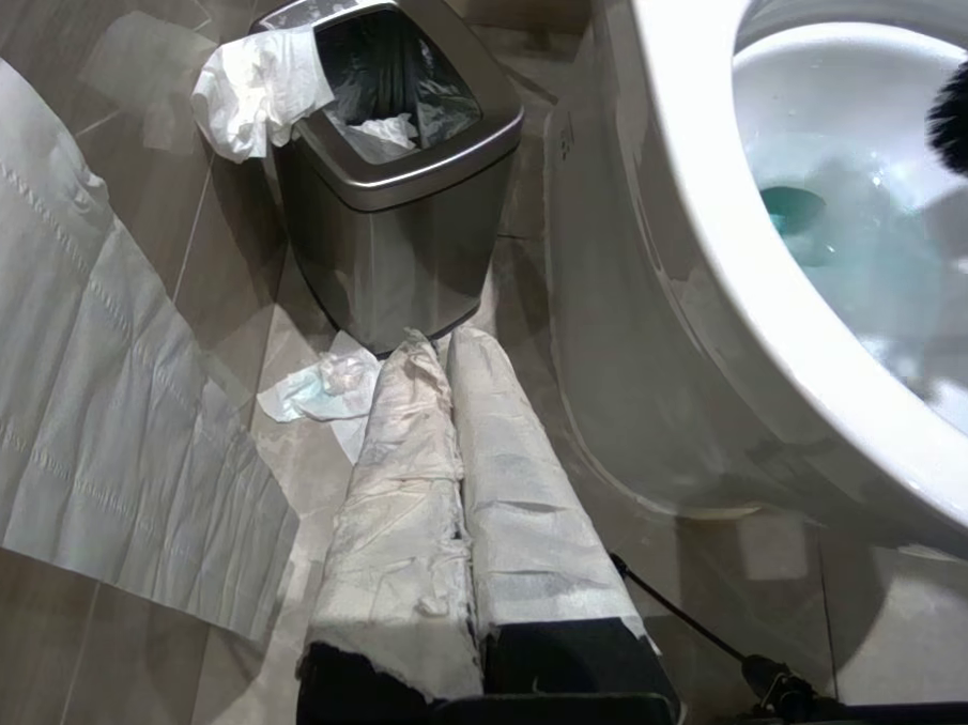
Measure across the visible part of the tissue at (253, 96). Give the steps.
Physical size ≈ 10.9 cm
Edges: (195, 115), (325, 74)
Size in the image = sqrt((325 - 195)^2 + (115 - 74)^2) = 136 px
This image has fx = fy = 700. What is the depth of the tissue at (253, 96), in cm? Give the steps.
Depth = focal length * physical size / size in the image = 700 * 10.9 / 136 = 56.1 cm
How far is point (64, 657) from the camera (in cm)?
40.6
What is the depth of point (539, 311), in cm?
87.0
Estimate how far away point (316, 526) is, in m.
0.76
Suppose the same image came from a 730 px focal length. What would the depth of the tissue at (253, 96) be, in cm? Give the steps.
Depth = focal length * physical size / size in the image = 730 * 10.9 / 136 = 58.5 cm
